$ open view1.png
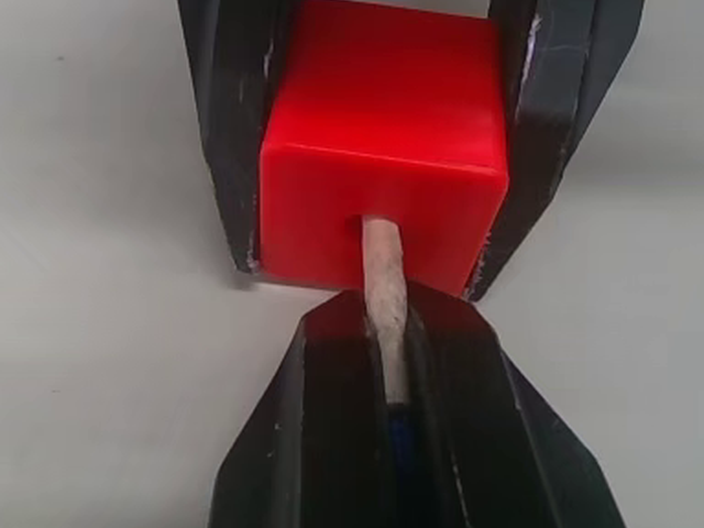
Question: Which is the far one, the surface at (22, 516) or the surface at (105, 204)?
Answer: the surface at (105, 204)

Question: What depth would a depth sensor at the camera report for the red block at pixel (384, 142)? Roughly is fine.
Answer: about 3 inches

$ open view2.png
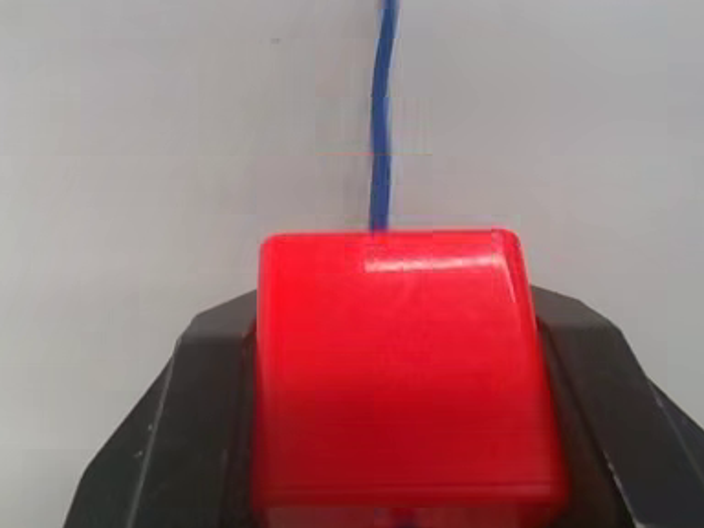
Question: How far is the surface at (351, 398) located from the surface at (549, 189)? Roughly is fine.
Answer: about 2 inches

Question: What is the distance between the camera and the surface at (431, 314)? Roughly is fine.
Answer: about 3 inches

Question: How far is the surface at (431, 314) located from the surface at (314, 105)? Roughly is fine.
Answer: about 2 inches

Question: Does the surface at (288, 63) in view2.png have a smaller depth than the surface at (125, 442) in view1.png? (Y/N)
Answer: N

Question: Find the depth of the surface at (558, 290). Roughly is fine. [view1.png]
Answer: about 4 inches

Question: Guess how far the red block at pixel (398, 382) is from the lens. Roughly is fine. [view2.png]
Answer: about 3 inches

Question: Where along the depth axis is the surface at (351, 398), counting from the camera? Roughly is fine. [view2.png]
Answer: about 3 inches

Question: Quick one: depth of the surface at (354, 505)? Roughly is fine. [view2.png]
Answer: about 3 inches

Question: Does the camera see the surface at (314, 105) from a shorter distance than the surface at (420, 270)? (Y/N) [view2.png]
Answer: N

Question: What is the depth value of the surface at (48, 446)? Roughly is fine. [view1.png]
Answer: about 4 inches

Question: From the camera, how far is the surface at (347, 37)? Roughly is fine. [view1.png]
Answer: about 4 inches

